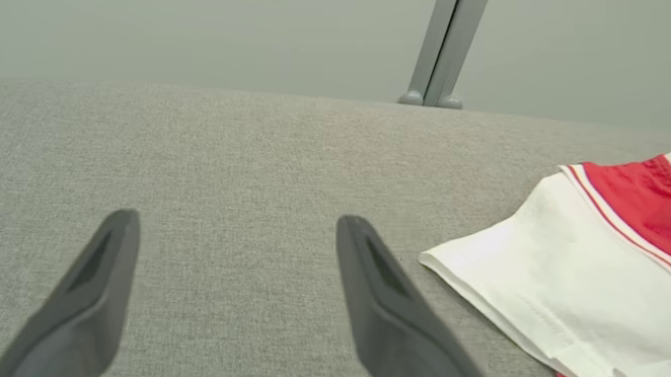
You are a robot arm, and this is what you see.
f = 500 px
which nearer pixel 652,300 or pixel 174,123 ... pixel 652,300
d(pixel 583,174, pixel 5,191) (cm) ... 35.5
pixel 325,362 z-depth (cm) ... 22.3
distance camera to pixel 98,326 (cm) ... 7.3
distance camera to pixel 5,191 (cm) ... 26.7
depth gap pixel 513,27 vs pixel 583,174 (cm) ... 49.7
range pixel 325,362 to pixel 652,300 (cm) ... 15.6
estimated 3D distance, pixel 174,123 to pixel 98,326 (cm) ... 31.8
